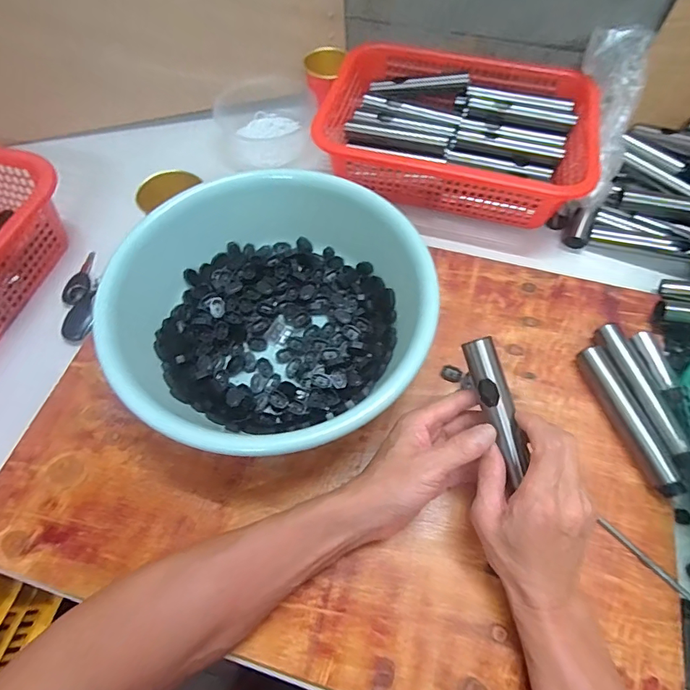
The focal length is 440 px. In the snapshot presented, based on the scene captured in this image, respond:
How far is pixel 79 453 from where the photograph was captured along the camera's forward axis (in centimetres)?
42.4

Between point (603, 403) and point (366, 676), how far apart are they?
12.92 inches

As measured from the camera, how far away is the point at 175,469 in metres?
0.414

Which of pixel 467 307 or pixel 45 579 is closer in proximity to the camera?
pixel 45 579

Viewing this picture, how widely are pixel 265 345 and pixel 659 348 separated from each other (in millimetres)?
424

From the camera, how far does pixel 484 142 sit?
587mm

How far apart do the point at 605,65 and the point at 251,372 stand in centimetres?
58.0

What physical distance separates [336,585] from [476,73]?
670mm

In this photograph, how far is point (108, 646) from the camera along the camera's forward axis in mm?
291

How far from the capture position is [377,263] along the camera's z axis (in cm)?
48.4

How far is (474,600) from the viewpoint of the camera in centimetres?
36.7

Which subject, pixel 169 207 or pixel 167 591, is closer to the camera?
pixel 167 591

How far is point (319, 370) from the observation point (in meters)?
0.451

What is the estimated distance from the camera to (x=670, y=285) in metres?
0.512

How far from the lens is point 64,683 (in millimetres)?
279

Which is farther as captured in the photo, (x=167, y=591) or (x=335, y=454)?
(x=335, y=454)

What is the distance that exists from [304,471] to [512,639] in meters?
0.218

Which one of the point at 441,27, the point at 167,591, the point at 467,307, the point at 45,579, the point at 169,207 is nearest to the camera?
the point at 167,591

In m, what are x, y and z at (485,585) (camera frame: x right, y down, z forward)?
(0.119, 0.204, 0.373)

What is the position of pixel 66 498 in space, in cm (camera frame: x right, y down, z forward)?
(-25.5, 14.1, 40.2)

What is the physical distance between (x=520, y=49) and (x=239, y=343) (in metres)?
0.538

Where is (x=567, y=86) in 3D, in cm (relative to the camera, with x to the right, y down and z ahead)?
(29.8, -34.6, 58.7)

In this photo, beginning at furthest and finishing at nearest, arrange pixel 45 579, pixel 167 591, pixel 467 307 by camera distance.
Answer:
pixel 467 307, pixel 45 579, pixel 167 591
